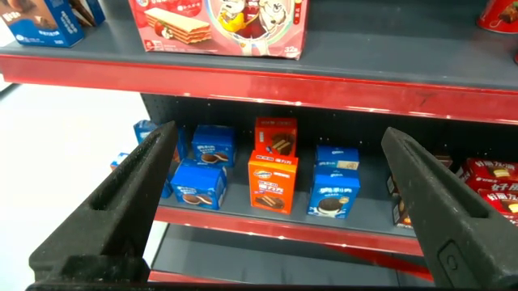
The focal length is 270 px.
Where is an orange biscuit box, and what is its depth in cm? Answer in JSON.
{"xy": [273, 176], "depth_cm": 58.3}
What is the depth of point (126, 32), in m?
0.429
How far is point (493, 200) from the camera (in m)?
0.585
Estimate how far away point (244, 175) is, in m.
0.756
